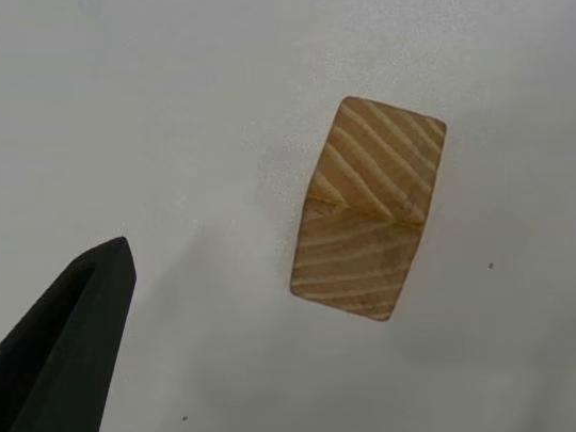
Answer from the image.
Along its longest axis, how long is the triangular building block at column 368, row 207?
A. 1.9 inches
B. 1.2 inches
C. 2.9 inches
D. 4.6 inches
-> A. 1.9 inches
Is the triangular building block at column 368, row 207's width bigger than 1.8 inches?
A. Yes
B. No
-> B. No
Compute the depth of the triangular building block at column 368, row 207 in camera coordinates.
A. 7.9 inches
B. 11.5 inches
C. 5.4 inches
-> C. 5.4 inches
